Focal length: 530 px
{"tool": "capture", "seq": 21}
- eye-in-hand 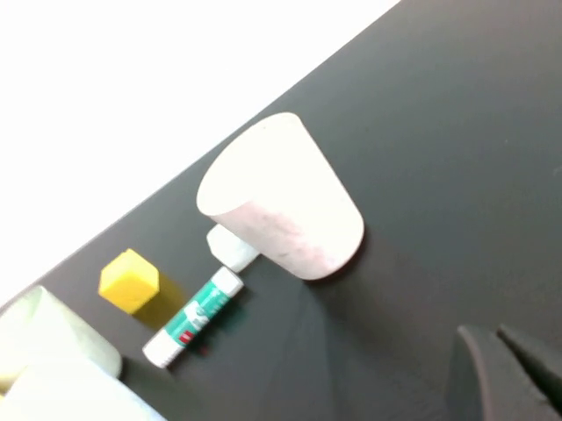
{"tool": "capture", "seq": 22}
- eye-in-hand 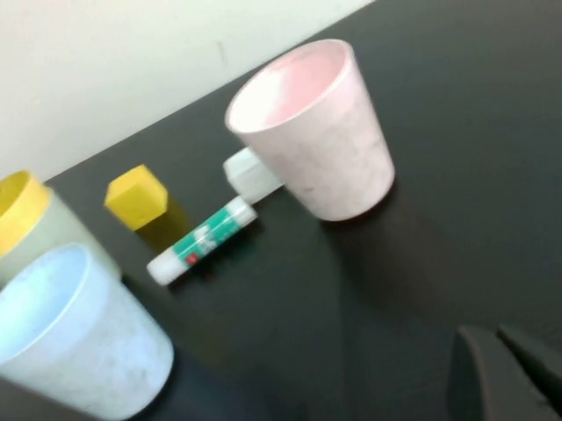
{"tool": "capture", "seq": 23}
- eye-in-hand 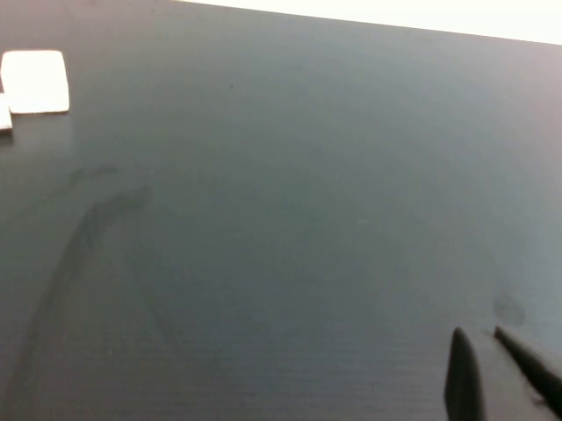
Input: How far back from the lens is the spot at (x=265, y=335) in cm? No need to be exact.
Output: 20
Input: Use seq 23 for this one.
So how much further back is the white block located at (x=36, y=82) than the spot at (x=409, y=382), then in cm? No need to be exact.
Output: 11
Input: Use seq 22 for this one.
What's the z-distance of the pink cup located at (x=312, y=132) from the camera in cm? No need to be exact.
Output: 24
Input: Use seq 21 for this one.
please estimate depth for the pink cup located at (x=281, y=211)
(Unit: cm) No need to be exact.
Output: 25
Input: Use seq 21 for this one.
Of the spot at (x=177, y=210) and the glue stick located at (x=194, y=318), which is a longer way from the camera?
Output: spot at (x=177, y=210)
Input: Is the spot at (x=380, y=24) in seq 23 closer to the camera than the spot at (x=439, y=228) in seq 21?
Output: No.
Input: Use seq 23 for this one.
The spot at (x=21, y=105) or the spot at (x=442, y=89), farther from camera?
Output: spot at (x=442, y=89)
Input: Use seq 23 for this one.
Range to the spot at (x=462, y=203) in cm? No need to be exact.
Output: 27
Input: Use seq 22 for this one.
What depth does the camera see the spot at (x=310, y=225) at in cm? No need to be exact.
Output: 30
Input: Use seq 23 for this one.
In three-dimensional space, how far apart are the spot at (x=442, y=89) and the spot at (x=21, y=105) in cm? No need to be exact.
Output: 26
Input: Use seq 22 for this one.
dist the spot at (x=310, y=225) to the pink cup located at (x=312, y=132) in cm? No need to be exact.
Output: 7
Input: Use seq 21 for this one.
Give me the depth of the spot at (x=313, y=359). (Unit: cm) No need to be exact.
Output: 26
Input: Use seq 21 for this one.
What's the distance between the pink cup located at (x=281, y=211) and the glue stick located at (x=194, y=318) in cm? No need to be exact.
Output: 12
